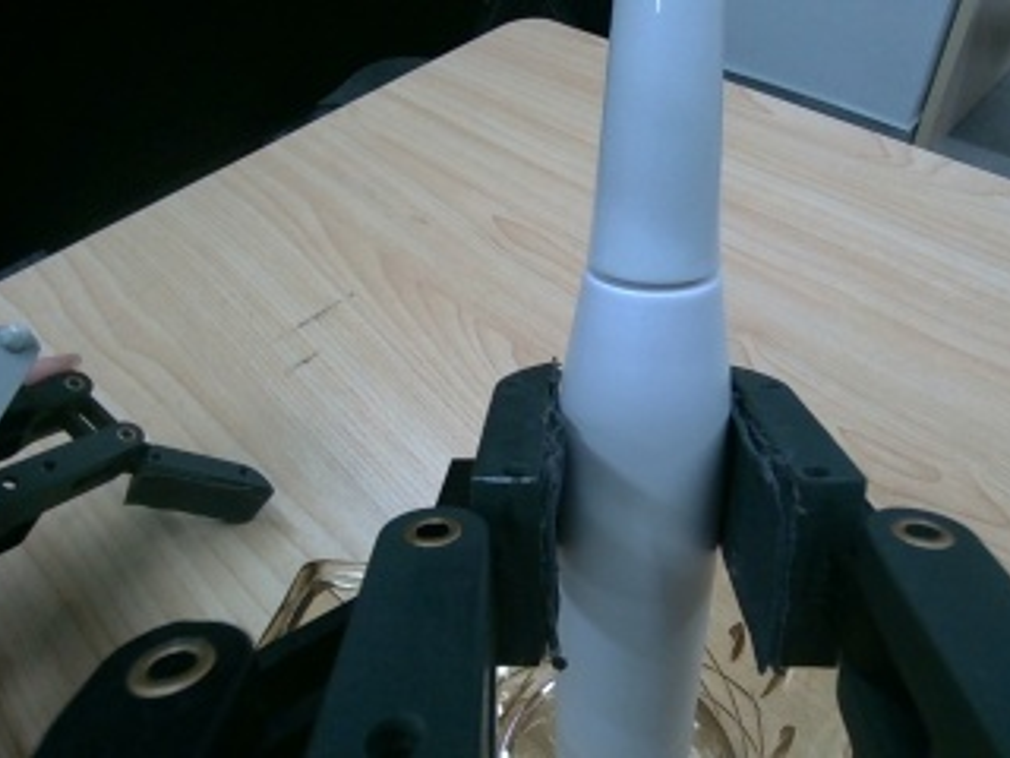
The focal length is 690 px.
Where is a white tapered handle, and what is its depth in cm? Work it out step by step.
Location: (645, 317)
Endpoints: (563, 377), (730, 380)
Size in the image = sqrt((730 - 563)^2 + (380 - 377)^2) = 167 px
Actual size ≈ 2.1 cm
Distance from the camera = focal length * actual size / size in the image = 690 * 2.1 / 167 = 8.7 cm
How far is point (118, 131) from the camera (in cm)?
116.6
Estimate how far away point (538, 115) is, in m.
0.402
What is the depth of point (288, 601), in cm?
22.3
